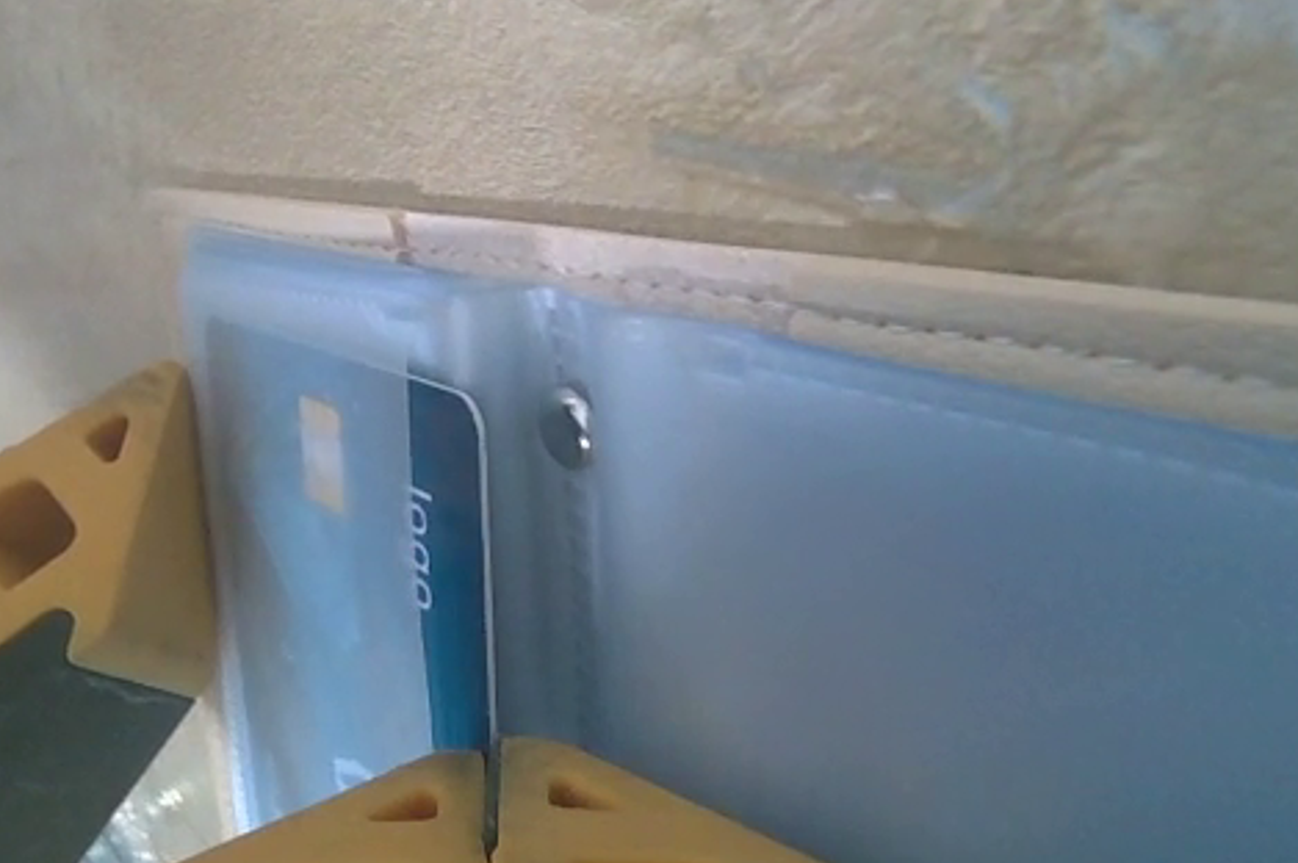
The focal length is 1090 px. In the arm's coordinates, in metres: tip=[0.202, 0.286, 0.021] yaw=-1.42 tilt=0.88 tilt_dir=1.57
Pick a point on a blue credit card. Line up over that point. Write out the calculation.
Blue credit card: at (449, 579)
Spot straight below the gripper: (585, 750)
Error right in the image ≈ -0.014 m
Error up in the image ≈ 0.013 m
Image right, in the arm's axes = (cos(yaw), sin(yaw)) = (cos(-1.42), sin(-1.42)) = (0.150, -0.989)
Image up, in the arm's axes = (-sin(yaw), cos(yaw)) = (0.989, 0.150)
Move = error right · image right + error up · image up = -0.014 · (0.150, -0.989) + 0.013 · (0.989, 0.150) = (0.011, 0.016) m
Target = tip + move = (0.202, 0.286) + (0.011, 0.016) = (0.213, 0.302) m
Distance to move = √(0.011² + 0.016²) = 0.019 m
Lined up already (within 0.02 m)? 0.019 < 0.02, so yes
